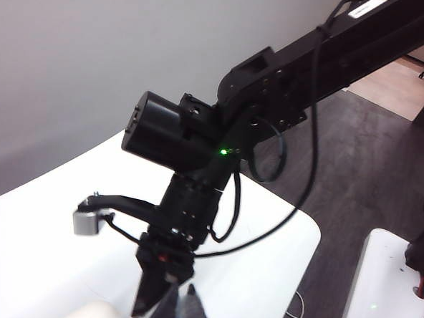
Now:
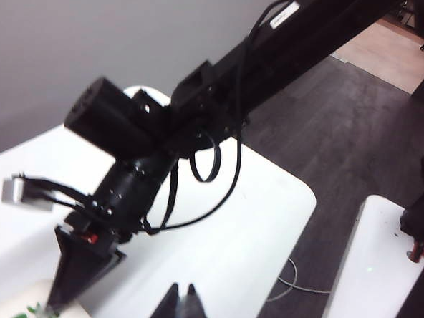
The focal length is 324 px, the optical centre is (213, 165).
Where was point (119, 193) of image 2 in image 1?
moved
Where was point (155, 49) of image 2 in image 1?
[160, 83]
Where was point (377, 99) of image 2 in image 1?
[378, 126]
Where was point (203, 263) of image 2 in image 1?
[208, 300]
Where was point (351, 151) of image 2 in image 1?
[354, 179]
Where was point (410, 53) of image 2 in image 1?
[409, 81]
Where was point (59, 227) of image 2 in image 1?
moved
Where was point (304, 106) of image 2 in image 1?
[305, 134]
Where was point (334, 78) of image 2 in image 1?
[334, 107]
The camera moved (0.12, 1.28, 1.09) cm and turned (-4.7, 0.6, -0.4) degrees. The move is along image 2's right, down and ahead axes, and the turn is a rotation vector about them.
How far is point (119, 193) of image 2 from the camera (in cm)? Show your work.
Same point in image 1: it moved, so can't triangulate
Depth by eye: about 31.6 cm
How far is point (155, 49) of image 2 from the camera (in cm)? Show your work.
Same point in image 1: (160, 83)
Lens distortion: small
Corrected for the turn = (160, 83) rotated by (4.7, -0.6, 0.4) degrees = (156, 53)
Disparity in y = 53 - 49 = 4 px, too small to triangulate
Depth by eye: about 118.1 cm
